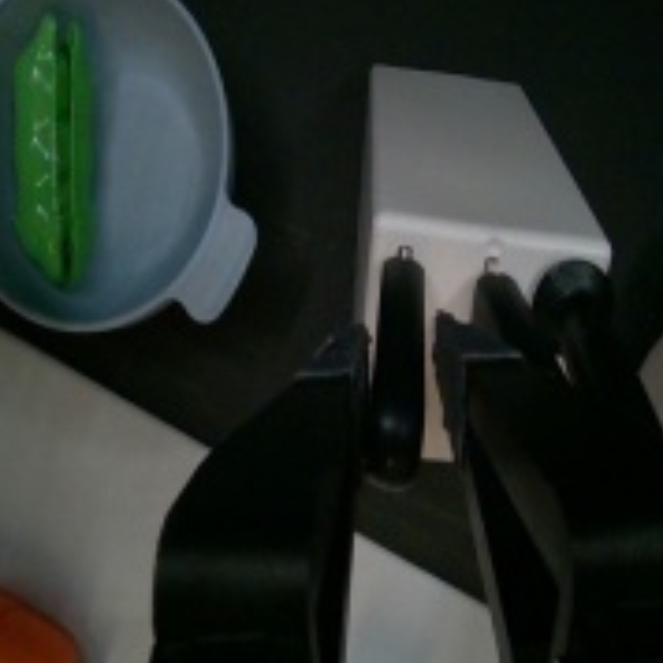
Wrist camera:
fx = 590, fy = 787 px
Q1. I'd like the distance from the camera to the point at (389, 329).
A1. 14.2 cm

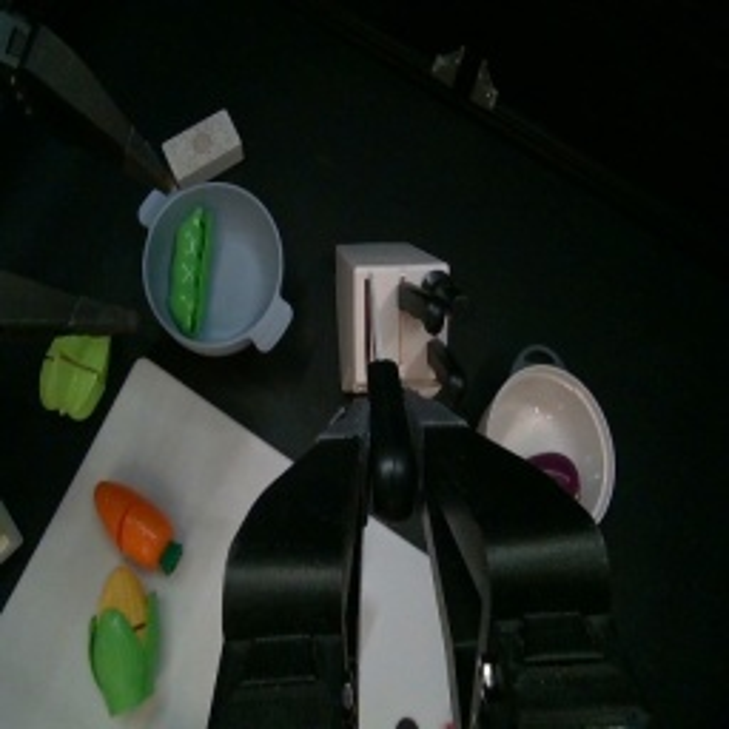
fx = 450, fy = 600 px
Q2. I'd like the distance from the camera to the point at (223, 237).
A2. 45.3 cm

